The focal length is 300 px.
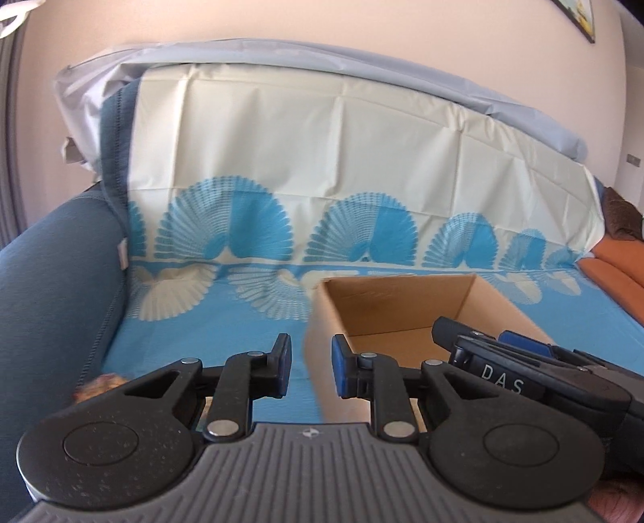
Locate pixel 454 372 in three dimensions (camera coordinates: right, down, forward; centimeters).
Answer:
(4.6, 3.4, 8.6)

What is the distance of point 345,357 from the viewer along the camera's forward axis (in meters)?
0.113

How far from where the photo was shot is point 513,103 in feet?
2.299

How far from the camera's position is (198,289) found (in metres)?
0.504

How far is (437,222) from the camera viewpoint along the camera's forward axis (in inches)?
26.49

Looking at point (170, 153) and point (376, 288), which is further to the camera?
point (170, 153)

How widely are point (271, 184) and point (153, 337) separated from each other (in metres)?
0.347

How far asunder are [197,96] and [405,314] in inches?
20.84

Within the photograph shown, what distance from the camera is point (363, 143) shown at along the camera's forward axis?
1.868 ft

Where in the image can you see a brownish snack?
[101,386]

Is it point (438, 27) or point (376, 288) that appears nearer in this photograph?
point (376, 288)

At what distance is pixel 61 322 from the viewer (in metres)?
0.244

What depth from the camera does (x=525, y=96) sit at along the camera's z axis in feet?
2.417

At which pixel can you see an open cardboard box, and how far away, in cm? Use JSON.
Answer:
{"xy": [403, 301], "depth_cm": 42.6}

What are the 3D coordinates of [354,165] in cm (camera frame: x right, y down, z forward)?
(8.5, -21.1, 57.8)

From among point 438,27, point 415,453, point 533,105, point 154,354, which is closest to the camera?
point 415,453

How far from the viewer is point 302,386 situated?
14.81 inches

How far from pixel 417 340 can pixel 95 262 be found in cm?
50.7

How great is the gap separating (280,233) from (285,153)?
155 millimetres
